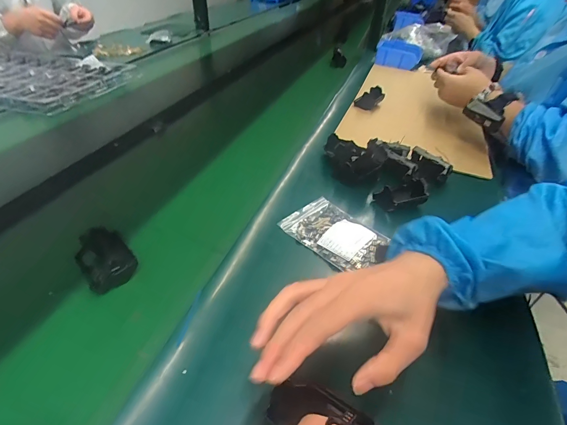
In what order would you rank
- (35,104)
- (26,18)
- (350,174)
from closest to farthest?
(350,174)
(35,104)
(26,18)

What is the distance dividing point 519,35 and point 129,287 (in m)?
1.559

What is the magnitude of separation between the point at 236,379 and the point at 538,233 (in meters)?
0.325

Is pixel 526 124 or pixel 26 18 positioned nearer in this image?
pixel 526 124

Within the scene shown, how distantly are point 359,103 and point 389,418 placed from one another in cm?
63.9

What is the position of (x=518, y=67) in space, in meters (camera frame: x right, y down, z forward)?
(0.496, -0.305, 0.687)

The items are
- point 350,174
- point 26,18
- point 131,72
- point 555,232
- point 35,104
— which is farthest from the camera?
point 26,18

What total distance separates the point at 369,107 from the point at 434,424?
2.093 feet

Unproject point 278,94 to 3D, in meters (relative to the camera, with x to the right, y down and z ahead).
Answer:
(-0.017, -0.404, 1.114)

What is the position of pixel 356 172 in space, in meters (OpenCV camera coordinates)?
(0.121, -0.066, 0.539)

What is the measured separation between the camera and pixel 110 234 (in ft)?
1.298

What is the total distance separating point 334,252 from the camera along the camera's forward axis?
0.409m

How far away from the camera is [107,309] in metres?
0.358

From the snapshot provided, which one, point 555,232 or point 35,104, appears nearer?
point 555,232

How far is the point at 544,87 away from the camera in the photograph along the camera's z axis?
1.972 ft

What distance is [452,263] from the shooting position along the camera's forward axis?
11.42 inches

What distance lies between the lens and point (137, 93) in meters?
0.830

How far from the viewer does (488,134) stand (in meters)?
0.620

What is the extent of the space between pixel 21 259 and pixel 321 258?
17.16 inches

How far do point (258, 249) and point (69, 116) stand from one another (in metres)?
0.575

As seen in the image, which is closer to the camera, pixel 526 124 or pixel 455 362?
pixel 455 362

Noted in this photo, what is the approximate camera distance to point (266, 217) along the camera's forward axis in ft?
1.503

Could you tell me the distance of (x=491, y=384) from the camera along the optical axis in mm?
324
